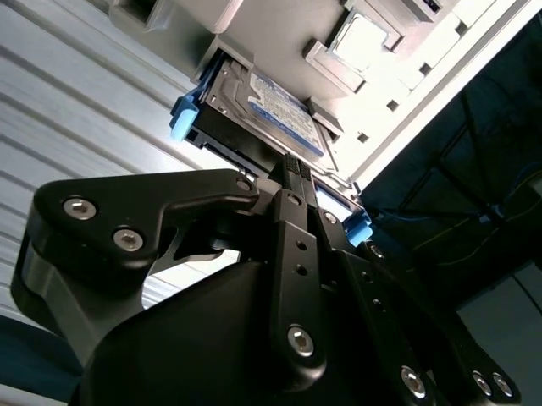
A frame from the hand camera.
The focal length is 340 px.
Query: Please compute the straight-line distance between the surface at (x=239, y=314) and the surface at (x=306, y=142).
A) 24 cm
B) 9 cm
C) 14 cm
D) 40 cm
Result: C) 14 cm
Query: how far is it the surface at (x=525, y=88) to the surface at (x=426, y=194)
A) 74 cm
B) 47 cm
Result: B) 47 cm
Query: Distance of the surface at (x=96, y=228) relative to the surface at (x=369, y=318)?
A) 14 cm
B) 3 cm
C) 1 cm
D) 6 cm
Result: D) 6 cm
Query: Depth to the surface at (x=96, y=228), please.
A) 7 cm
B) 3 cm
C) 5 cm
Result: A) 7 cm
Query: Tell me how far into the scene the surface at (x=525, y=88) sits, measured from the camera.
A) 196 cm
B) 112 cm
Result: B) 112 cm
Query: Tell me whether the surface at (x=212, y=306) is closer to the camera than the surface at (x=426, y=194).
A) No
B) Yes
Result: B) Yes
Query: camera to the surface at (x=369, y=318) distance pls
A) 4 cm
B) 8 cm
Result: B) 8 cm
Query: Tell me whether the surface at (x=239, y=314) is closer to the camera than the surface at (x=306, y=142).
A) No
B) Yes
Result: B) Yes
